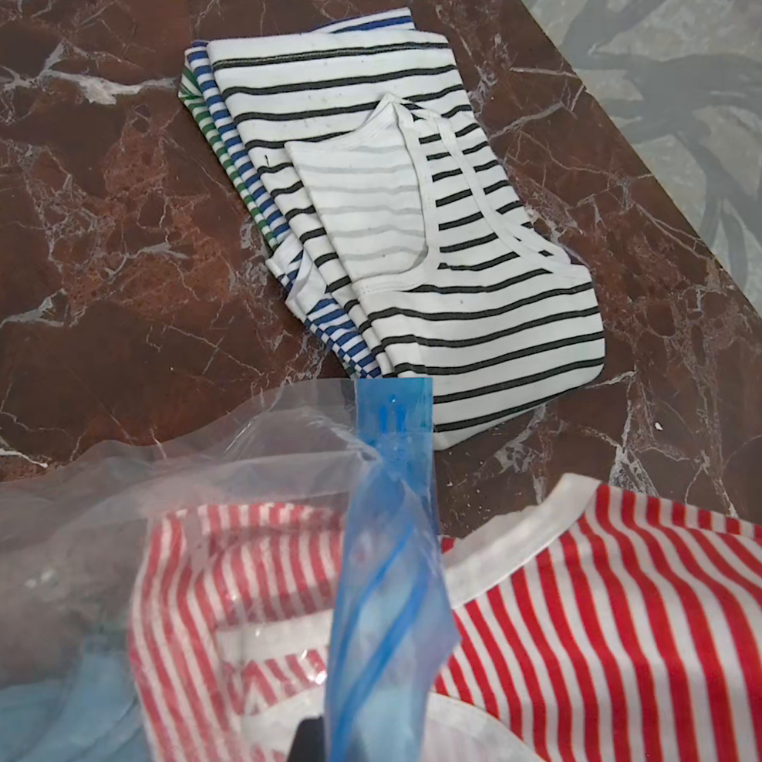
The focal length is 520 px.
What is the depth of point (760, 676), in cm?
14.3
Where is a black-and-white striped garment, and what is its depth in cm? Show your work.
Pixel: (476, 305)
Edges: (380, 103), (526, 410)
Apparent span = sqrt((526 - 380)^2 + (410 - 103)^2) = 340 px
Real span: about 24.2 cm
Depth = focal length * real span / apparent span = 520 * 24.2 / 340 = 37.0 cm
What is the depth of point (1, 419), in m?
0.284
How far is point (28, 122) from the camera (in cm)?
33.2
